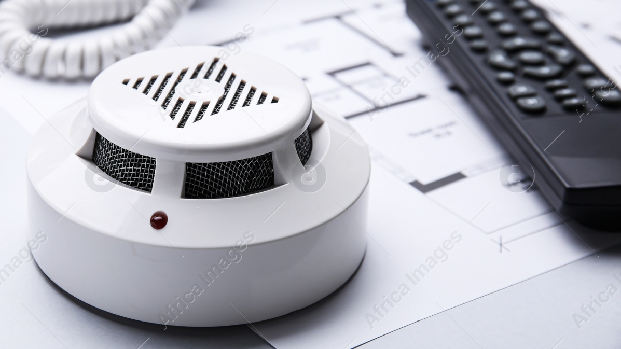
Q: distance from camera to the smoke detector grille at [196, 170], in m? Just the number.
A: 0.324
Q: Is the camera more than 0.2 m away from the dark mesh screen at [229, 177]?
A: Yes
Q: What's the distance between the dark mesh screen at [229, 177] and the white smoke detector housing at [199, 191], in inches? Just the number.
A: 0.3
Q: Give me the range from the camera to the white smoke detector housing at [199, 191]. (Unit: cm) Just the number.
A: 32.5
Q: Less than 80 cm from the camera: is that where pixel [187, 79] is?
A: Yes
